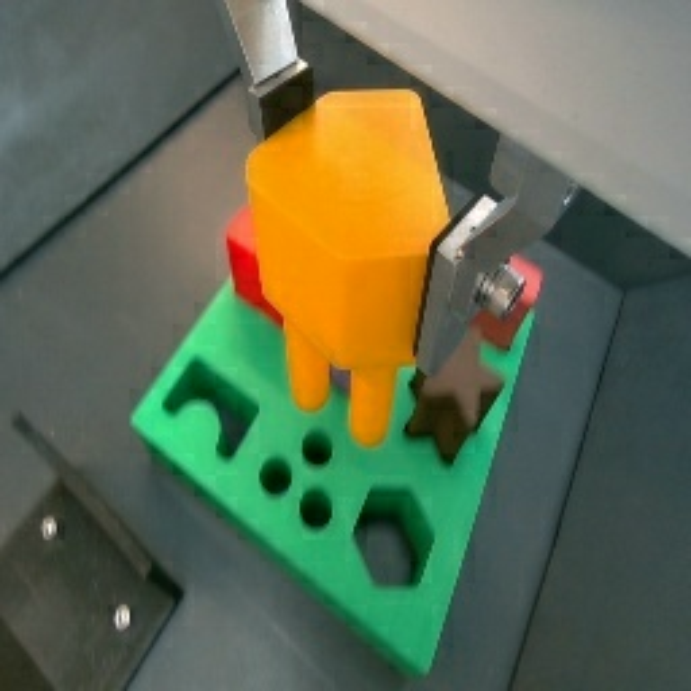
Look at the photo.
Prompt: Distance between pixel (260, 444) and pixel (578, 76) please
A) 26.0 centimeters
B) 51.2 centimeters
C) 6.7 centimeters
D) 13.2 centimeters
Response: A) 26.0 centimeters

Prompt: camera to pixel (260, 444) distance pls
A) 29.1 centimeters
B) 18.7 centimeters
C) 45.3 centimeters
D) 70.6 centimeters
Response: A) 29.1 centimeters

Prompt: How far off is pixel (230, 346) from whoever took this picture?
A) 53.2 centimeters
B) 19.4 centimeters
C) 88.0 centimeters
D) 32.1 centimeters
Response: D) 32.1 centimeters

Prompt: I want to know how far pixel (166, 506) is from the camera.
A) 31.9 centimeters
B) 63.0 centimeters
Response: A) 31.9 centimeters

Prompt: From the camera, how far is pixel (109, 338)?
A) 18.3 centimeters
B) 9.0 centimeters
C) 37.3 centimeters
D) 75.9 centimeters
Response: C) 37.3 centimeters

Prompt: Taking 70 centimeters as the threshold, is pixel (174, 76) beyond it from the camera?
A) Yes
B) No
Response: B) No

